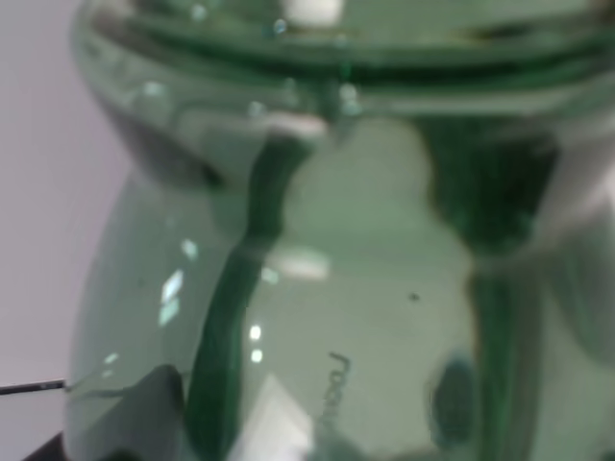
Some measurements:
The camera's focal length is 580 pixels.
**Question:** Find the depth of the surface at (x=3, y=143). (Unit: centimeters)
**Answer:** I'd say 23.0 centimeters.

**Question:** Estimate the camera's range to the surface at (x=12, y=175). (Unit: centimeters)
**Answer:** I'd estimate 23.5 centimeters.

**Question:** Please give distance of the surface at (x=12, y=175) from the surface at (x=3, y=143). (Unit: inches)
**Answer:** Looks like 0.5 inches.

